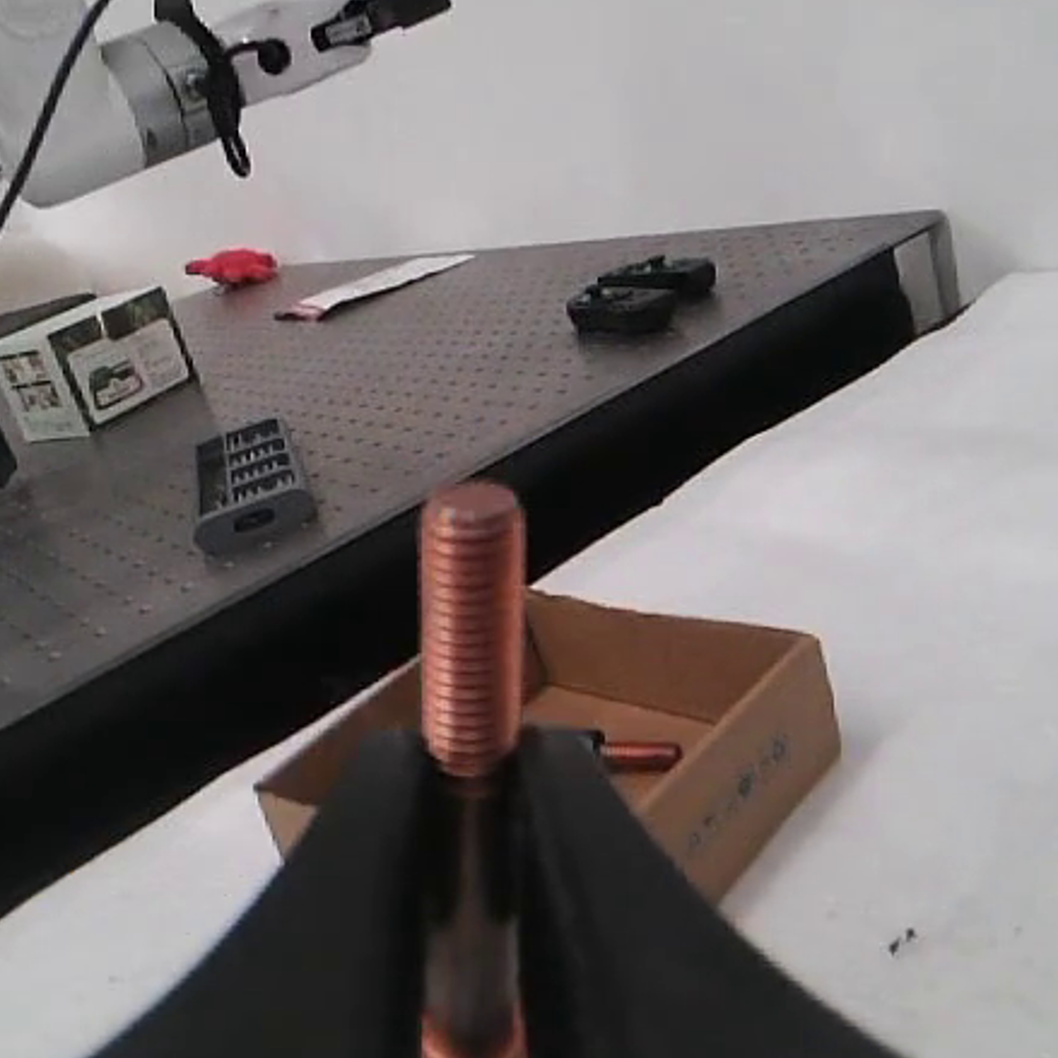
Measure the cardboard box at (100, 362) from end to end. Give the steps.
Physical size: about 16.8 cm
Edges: (8, 402), (179, 330)
Size in pixels = sqrt((179 - 8)^2 + (402 - 330)^2) = 186 px
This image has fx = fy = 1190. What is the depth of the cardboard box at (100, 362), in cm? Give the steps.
Depth = focal length * physical size / size in pixels = 1190 * 16.8 / 186 = 107.5 cm
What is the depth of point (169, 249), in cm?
218.9
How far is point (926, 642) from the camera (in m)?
0.484
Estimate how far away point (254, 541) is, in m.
0.662
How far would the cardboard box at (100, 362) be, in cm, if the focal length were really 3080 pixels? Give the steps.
Depth = focal length * physical size / size in pixels = 3080 * 16.8 / 186 = 278.2 cm
